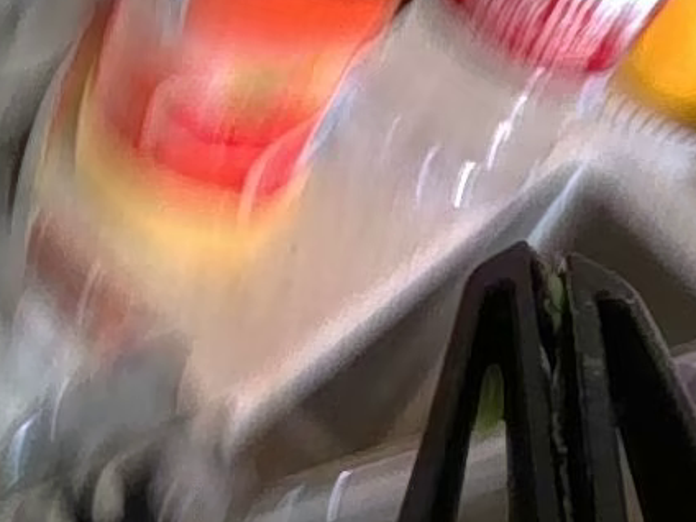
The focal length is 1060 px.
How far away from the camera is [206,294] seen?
247 mm

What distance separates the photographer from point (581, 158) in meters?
0.363

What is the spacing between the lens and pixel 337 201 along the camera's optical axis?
11.11 inches

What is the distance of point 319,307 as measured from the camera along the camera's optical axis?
260 mm

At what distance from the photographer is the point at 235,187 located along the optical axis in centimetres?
23.4

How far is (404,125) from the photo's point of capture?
283mm

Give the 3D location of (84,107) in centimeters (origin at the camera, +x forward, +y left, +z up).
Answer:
(24.2, 5.7, 3.3)

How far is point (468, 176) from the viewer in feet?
0.959

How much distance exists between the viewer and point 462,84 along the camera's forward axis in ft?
0.876

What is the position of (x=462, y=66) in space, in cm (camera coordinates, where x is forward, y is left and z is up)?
(26.3, -2.8, 4.8)

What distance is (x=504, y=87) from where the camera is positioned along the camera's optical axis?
26.4cm

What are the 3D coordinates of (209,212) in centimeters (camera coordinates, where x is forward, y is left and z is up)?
(23.9, 3.0, 1.0)
